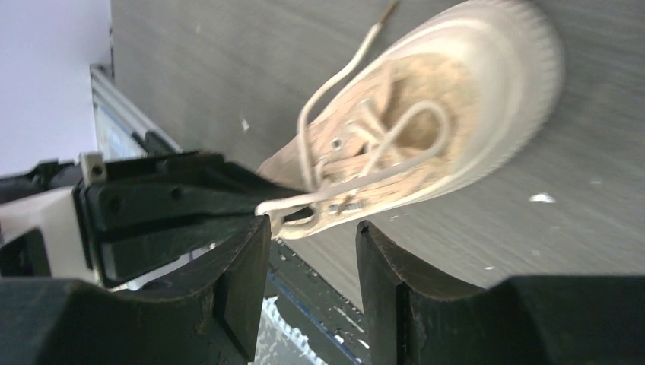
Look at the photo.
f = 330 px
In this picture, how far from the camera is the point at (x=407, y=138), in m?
0.20 m
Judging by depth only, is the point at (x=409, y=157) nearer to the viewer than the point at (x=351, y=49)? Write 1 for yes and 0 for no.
1
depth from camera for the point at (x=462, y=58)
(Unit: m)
0.16 m
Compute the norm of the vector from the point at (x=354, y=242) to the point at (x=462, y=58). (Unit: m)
0.19 m
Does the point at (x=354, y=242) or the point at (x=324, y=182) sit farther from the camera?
the point at (x=354, y=242)
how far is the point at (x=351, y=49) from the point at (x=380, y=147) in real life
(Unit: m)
0.10 m
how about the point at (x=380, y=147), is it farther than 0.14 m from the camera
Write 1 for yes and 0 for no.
1
